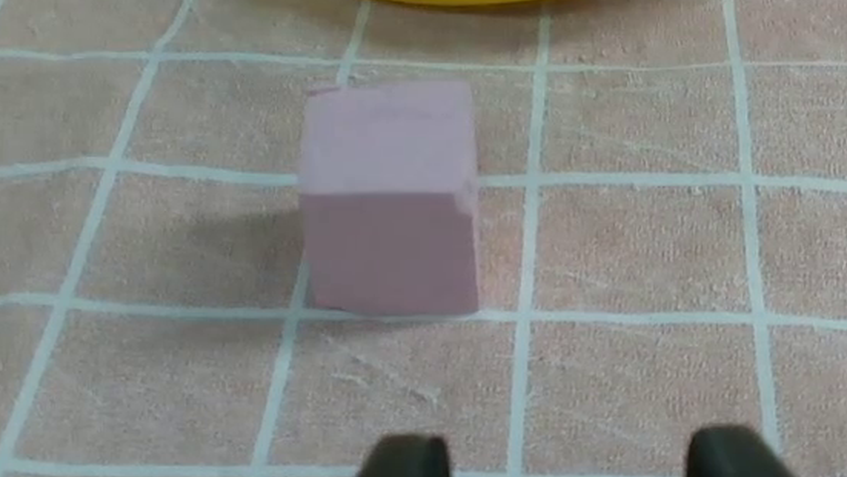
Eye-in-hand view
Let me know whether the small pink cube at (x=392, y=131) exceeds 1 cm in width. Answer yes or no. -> yes
